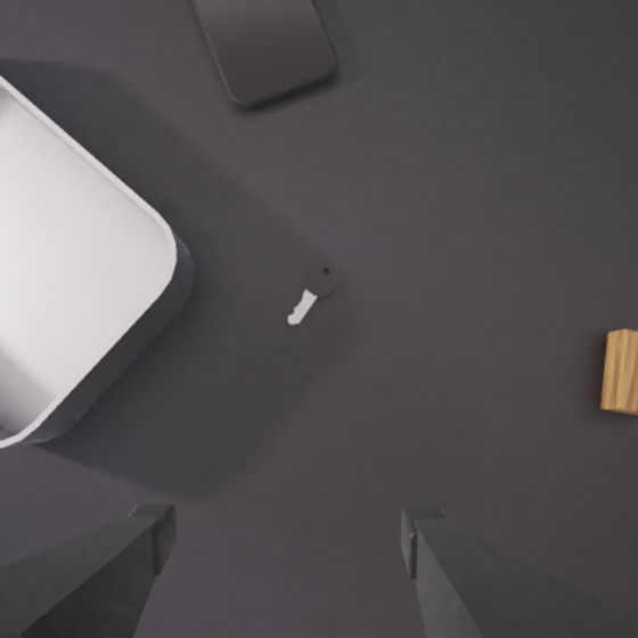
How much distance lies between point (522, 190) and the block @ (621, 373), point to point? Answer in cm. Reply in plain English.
From point (522, 190) to the block @ (621, 373) it is 12.3cm.
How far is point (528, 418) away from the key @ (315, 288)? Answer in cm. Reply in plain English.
In the real scene, point (528, 418) and the key @ (315, 288) are separated by 14.6cm, point to point.
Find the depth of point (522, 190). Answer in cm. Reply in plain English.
The z-distance from the camera to point (522, 190) is 35.2cm.
